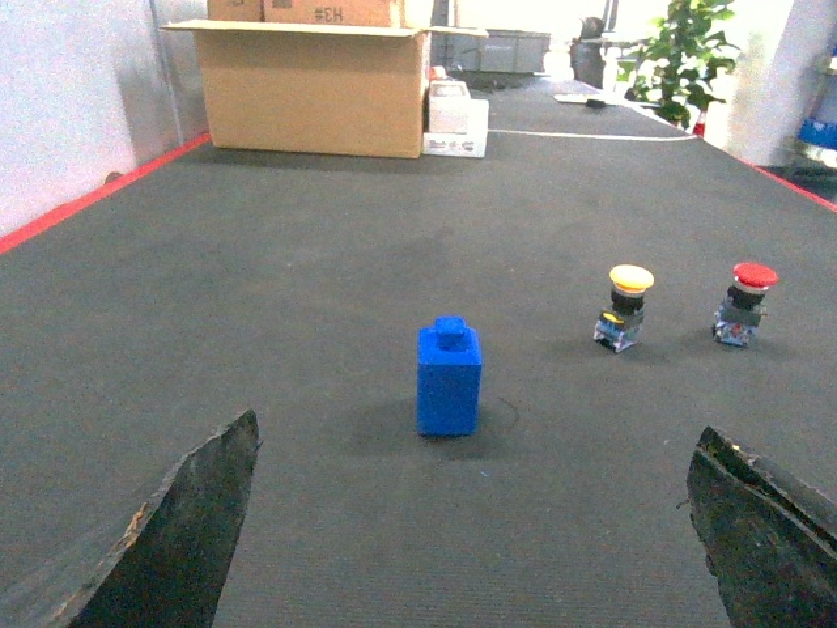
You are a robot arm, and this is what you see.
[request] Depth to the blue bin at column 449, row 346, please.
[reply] 15.2 in
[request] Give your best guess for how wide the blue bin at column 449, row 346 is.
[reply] 1.8 in
